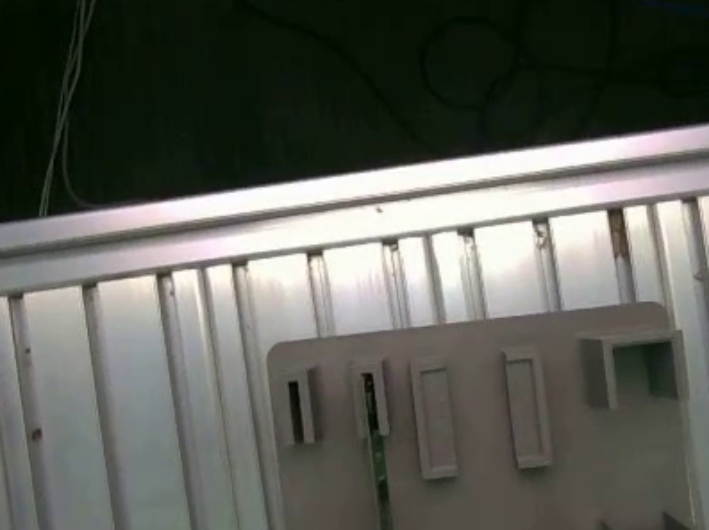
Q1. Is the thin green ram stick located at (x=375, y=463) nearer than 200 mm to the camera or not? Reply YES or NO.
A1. NO.

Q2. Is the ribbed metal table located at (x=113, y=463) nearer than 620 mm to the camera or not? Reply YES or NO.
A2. YES.

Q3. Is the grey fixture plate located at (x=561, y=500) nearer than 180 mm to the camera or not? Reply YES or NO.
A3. NO.

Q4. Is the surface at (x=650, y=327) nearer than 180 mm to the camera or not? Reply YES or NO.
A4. NO.

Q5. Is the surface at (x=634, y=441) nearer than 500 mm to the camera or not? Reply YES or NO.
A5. YES.

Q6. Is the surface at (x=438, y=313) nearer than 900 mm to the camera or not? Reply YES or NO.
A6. YES.

